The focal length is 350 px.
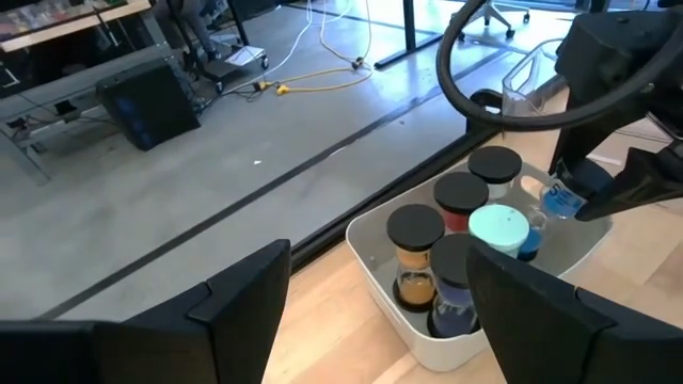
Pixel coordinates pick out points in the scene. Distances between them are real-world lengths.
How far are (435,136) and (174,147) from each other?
1795 mm

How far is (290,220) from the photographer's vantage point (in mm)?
1696

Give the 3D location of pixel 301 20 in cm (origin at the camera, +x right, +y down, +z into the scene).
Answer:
(-52.1, -211.0, 415.1)

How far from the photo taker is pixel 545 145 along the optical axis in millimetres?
477

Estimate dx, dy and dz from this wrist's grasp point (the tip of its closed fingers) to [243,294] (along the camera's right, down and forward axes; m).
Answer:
(-0.031, 0.002, -0.038)

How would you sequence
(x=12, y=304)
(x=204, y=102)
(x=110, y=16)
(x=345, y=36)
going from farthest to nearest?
(x=345, y=36) → (x=204, y=102) → (x=110, y=16) → (x=12, y=304)

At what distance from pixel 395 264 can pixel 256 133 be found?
217.9 centimetres

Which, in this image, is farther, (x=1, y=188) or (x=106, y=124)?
(x=106, y=124)

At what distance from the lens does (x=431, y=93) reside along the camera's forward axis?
2422mm

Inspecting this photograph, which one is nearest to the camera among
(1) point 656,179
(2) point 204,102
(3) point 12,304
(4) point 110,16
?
(1) point 656,179

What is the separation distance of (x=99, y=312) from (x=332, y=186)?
1190mm

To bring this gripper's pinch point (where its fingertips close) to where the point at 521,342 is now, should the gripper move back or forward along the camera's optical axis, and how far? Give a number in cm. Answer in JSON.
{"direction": "back", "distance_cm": 3.2}

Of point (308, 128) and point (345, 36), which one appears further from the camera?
point (345, 36)

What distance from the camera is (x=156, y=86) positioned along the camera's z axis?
234.2 centimetres

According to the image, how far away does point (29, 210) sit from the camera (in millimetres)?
2149

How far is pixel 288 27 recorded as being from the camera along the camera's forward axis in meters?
4.050

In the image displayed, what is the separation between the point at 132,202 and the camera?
2.036 m

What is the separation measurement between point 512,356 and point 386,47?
3.340m

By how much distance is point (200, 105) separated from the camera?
276.5cm

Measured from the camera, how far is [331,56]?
125.58 inches

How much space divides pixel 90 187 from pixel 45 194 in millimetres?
322

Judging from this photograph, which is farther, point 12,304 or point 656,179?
point 12,304

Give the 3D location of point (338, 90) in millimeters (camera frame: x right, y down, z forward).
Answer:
(-45, -813, 2665)

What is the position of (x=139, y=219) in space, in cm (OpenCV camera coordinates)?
(-114.0, 13.2, 190.3)

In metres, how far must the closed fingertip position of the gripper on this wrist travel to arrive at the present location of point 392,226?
0.177

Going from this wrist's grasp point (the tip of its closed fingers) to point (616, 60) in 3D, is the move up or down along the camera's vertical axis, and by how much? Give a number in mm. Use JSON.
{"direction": "up", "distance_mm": 89}

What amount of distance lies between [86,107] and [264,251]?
3463 mm
